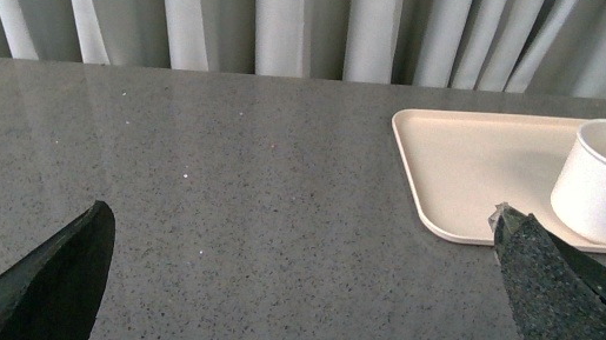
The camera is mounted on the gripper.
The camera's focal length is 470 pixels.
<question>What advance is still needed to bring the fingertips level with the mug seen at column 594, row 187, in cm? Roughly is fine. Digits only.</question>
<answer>24</answer>
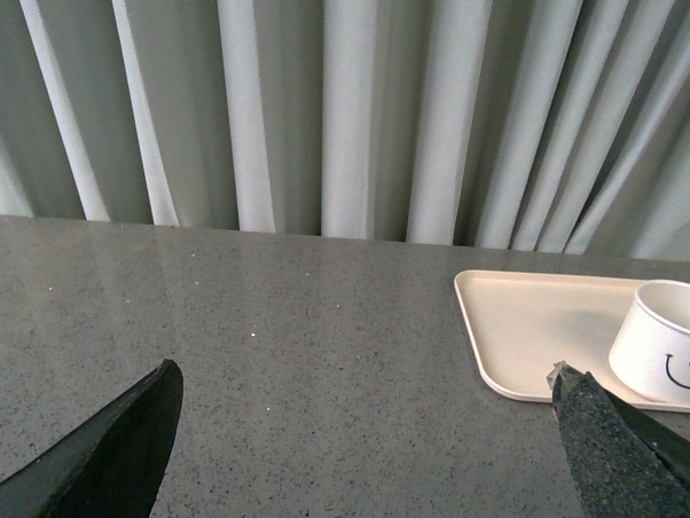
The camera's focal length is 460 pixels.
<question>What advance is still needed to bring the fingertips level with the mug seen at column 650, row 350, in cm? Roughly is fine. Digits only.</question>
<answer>24</answer>
